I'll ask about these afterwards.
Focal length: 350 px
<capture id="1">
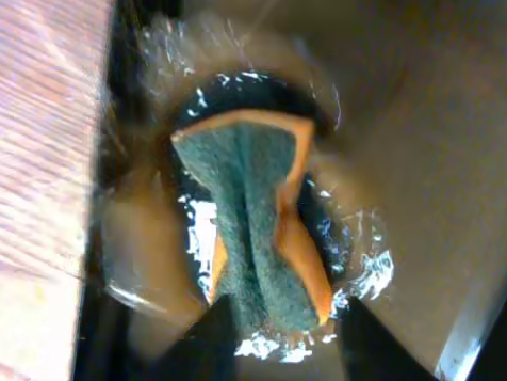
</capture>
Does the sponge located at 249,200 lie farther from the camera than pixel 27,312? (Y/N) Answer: N
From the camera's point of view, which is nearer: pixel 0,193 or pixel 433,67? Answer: pixel 433,67
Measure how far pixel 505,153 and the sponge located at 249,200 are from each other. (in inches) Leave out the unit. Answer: 4.5
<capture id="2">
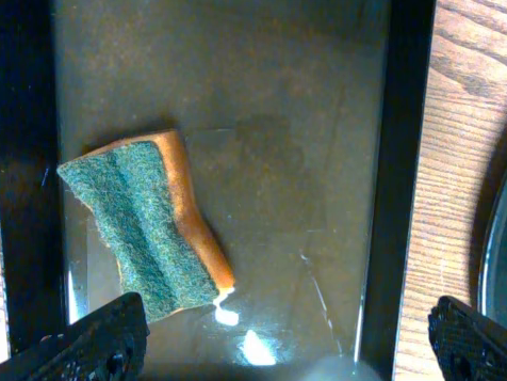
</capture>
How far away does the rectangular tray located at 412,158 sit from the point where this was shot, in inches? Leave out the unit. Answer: 6.2
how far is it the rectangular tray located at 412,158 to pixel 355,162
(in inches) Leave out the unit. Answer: 1.6
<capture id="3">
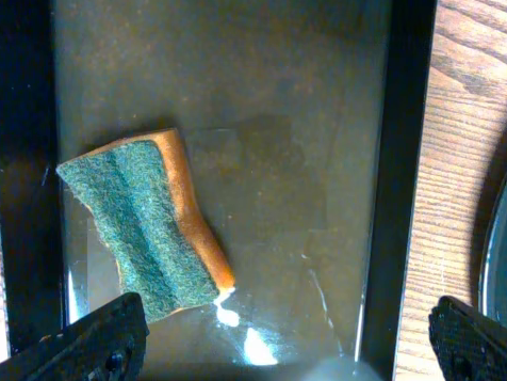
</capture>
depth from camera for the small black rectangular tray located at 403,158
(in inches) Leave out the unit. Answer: 6.5
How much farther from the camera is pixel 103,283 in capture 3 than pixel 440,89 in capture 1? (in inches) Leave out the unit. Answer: 2.7
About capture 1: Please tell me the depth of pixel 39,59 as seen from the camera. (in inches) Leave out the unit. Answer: 6.1
